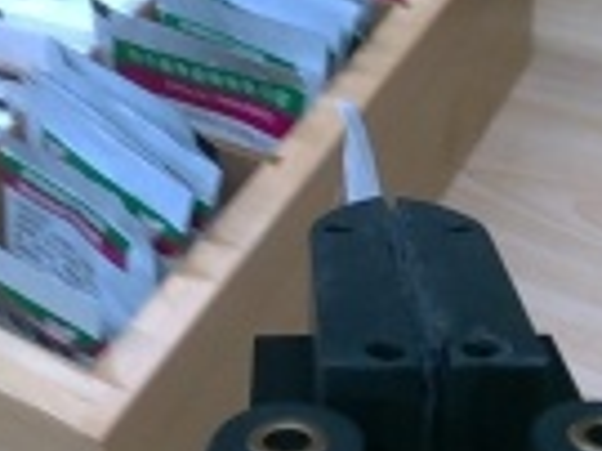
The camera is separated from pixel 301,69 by 0.25 metres.
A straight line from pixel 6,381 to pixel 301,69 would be 0.11 metres long.
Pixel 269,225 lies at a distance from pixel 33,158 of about 0.06 metres.
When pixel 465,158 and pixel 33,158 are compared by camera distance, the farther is pixel 465,158.
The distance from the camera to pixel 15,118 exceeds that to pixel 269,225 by 0.03 metres.
